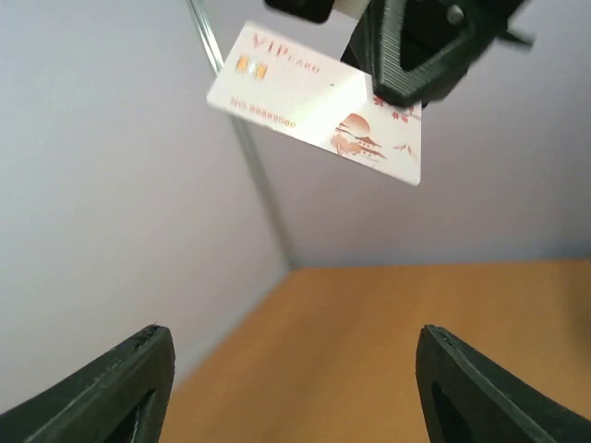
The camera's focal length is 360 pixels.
Query: What's the fingertip-to-target distance if the target is the pale credit card in centimetres? Just the number.
Result: 8.8
